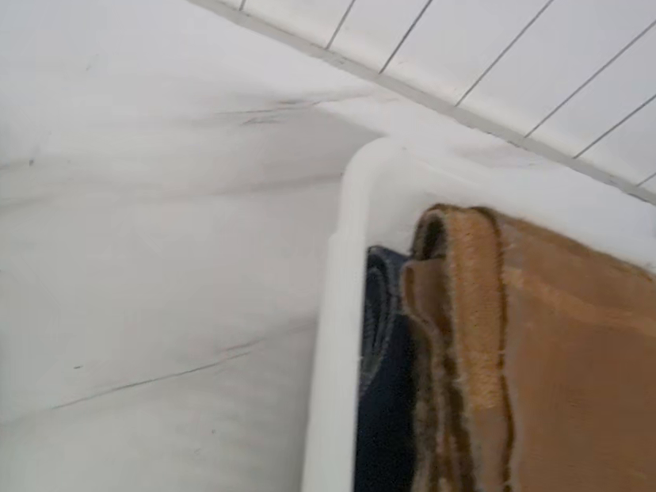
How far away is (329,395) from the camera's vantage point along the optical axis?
0.191 m

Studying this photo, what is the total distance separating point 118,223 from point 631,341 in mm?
253

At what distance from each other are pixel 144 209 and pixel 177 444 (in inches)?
4.93

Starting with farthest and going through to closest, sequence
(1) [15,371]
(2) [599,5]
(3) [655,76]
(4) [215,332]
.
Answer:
(3) [655,76]
(2) [599,5]
(4) [215,332]
(1) [15,371]

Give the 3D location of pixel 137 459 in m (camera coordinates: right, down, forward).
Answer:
(-0.091, 0.096, 0.236)

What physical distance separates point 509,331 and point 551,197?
28.8cm

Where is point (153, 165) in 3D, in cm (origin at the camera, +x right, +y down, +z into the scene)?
(-10.7, -4.6, 31.1)

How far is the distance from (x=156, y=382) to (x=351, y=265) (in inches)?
4.59

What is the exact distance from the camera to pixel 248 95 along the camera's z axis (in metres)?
0.376

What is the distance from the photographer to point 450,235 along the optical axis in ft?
0.790

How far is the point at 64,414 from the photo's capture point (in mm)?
227

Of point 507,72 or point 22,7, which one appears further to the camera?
point 507,72

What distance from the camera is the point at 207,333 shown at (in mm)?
281

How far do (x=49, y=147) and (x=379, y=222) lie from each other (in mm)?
186

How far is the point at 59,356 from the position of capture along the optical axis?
0.777ft

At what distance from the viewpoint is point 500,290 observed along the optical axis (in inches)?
9.25

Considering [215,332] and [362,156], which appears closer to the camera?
[362,156]

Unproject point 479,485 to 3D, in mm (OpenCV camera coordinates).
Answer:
(51, 80, 199)

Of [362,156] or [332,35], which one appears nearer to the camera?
[362,156]

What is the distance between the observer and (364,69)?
466 millimetres

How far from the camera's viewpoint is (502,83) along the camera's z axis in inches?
18.92

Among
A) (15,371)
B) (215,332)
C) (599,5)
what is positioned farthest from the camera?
(599,5)

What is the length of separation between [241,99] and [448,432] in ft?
0.819
